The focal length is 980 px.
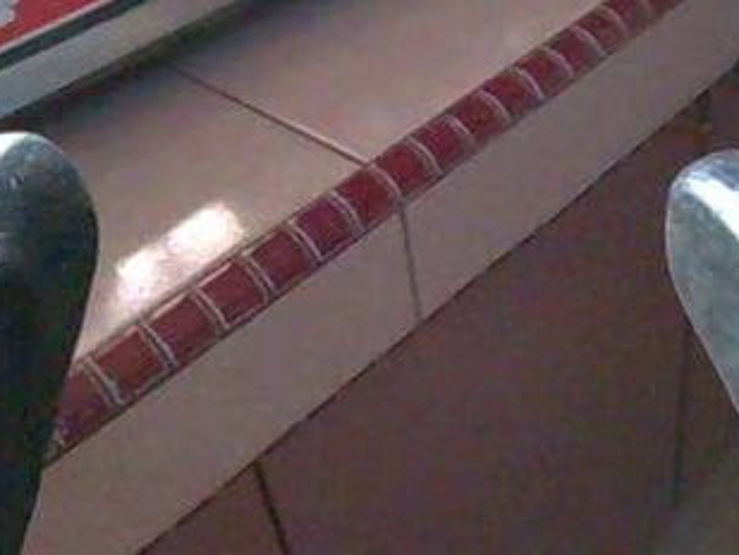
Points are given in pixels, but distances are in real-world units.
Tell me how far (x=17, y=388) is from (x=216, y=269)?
21.7 cm

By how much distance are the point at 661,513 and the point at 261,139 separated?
0.652 m

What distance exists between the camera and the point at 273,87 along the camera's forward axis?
0.370 meters

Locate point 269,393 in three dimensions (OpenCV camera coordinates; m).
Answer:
(-0.033, 0.037, 0.320)

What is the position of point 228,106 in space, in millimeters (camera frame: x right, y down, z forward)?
(-54, -65, 363)

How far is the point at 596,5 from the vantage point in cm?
38.9

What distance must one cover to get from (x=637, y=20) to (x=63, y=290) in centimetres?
34.8

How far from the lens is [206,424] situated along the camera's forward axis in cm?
30.3

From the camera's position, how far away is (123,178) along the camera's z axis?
1.098ft

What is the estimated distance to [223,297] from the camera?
0.293m

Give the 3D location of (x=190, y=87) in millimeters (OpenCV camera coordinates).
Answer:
(-71, -75, 376)

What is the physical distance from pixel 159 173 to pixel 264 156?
0.037 m

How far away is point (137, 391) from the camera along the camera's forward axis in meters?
0.277

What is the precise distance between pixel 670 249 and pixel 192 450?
0.222 metres

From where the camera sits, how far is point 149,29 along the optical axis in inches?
14.00

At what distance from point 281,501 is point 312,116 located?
17.8cm

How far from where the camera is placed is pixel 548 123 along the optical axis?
371 millimetres

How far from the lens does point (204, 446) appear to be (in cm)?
30.7
